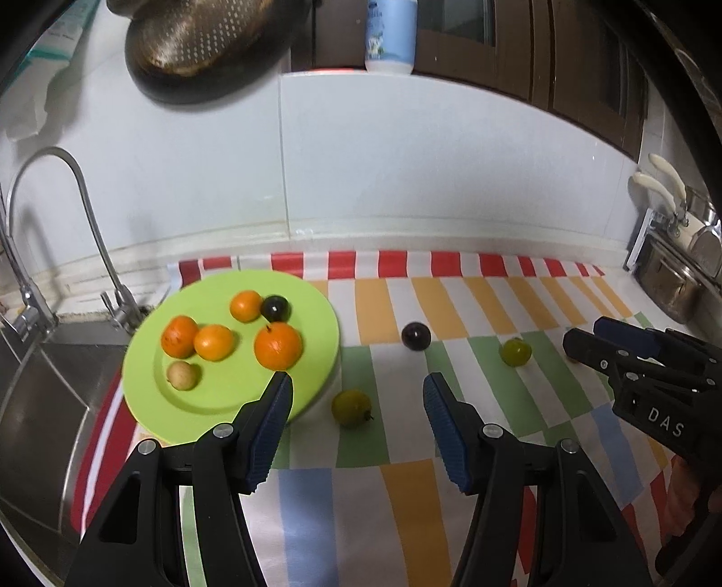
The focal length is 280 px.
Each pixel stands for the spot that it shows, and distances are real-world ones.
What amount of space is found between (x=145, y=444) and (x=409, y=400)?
188 mm

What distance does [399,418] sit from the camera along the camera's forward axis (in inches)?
7.78

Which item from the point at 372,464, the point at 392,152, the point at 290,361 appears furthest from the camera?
the point at 392,152

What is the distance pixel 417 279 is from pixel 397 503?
0.853 feet

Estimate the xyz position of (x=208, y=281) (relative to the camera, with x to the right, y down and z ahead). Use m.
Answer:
(-0.180, -0.031, 0.301)

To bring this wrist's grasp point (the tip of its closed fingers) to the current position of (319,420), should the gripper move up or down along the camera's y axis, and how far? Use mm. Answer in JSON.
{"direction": "down", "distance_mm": 51}

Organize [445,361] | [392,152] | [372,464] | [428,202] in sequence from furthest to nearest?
[428,202] → [392,152] → [445,361] → [372,464]

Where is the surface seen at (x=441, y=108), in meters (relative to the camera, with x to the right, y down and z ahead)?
(0.099, -0.234, 0.254)

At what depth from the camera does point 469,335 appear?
0.879ft

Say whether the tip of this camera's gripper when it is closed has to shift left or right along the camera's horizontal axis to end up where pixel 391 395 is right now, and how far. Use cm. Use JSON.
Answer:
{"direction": "right", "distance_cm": 2.8}

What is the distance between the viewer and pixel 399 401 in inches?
8.26

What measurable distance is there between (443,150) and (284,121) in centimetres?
19.2

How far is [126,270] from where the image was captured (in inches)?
12.47

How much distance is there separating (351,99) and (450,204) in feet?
0.608

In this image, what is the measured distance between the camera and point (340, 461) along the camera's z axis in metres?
0.171

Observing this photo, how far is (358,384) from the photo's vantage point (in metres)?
0.223

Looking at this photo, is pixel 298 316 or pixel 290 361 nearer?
pixel 290 361

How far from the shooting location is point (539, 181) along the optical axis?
319 mm

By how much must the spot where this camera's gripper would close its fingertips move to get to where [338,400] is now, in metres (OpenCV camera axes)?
(-0.013, 0.031, 0.056)

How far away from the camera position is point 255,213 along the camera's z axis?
12.57 inches

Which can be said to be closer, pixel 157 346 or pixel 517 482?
pixel 517 482

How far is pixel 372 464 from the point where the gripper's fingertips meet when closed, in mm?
83

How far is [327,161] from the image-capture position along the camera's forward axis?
29.0cm

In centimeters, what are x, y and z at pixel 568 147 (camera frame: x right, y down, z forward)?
(32.3, -24.3, 27.8)

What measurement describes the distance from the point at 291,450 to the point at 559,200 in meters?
0.493

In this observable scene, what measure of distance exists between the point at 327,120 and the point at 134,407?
34.2 centimetres

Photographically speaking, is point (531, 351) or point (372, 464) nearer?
point (372, 464)
